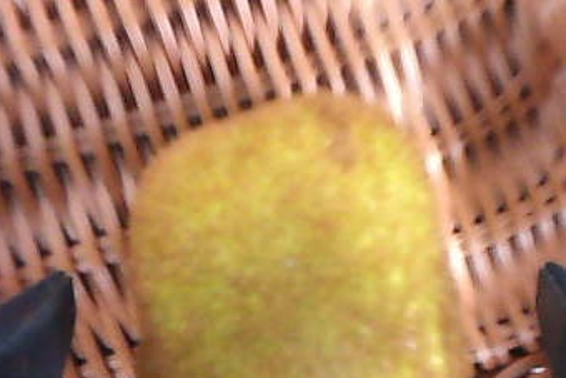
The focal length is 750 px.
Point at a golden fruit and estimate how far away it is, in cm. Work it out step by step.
Position in the image: (297, 307)
Edges: (138, 317), (457, 293)
Size in the image = √((457 − 138)² + (317 − 293)²) = 320 px
True size ≈ 4.9 cm
Distance from the camera = focal length × true size / size in the image = 750 × 4.9 / 320 = 11.5 cm
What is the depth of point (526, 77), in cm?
16.0
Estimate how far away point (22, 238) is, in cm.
15.1
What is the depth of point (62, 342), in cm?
11.7
